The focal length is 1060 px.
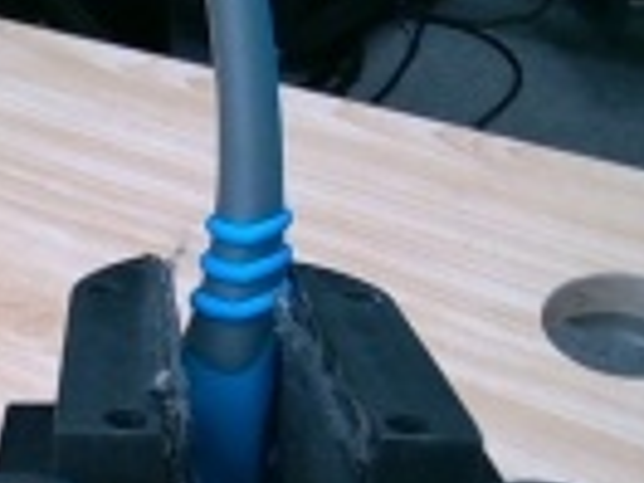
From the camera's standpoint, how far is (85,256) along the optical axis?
0.39 metres

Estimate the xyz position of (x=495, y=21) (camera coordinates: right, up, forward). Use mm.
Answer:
(287, 376, 1942)

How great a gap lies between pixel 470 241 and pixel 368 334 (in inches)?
11.92

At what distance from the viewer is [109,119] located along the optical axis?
18.51 inches

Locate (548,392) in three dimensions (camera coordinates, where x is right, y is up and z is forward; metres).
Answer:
(0.066, -0.046, 0.331)

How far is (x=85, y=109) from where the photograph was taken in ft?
1.57

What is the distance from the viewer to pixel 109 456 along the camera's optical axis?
2.98 inches

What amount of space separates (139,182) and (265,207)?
0.34m

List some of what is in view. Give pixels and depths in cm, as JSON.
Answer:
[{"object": "toothbrush", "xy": [226, 368], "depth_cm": 9.5}]

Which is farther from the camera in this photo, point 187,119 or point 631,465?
point 187,119

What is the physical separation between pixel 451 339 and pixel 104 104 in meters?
0.21

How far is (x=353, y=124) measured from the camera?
45.7cm

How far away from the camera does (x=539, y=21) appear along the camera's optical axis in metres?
1.93

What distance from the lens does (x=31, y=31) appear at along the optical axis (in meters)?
0.55

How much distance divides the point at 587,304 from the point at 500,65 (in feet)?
4.89

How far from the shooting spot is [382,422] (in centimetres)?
7.8

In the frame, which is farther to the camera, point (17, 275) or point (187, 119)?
point (187, 119)
